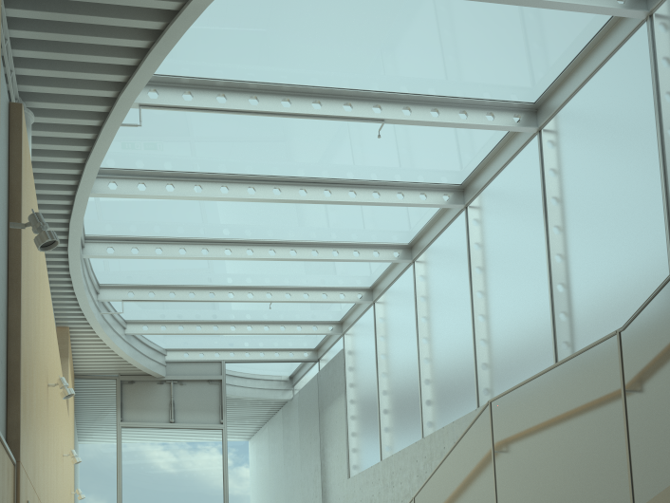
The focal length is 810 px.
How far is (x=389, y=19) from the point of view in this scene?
7.55 meters

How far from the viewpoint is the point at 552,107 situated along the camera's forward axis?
8.77 m

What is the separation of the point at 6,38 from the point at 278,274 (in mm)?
6621

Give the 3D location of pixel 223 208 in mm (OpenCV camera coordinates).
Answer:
(-1348, -481, 10386)

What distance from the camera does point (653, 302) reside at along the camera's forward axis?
4.30 metres

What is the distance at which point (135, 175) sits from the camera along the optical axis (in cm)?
940

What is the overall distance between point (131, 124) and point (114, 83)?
630 mm

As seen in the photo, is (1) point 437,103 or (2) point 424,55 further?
(1) point 437,103

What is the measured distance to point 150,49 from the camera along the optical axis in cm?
665

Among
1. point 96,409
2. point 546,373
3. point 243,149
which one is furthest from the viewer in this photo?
point 96,409

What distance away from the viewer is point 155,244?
36.1 ft

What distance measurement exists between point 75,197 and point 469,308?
4612 mm

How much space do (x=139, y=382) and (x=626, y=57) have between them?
10.6 m

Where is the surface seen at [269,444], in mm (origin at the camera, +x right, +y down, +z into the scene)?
(-1274, 3635, 15481)

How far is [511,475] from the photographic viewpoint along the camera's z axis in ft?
17.7

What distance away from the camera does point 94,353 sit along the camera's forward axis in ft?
45.2

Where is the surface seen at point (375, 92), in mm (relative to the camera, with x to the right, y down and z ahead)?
(377, -1410, 8461)

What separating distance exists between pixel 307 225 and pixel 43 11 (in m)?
5.28

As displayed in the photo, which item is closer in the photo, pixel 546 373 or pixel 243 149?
pixel 546 373

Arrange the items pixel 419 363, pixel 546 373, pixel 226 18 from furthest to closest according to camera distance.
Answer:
pixel 419 363, pixel 226 18, pixel 546 373

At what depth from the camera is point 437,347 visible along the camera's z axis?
10839 millimetres

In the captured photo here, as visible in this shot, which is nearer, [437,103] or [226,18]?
[226,18]

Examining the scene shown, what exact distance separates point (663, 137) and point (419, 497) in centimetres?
348
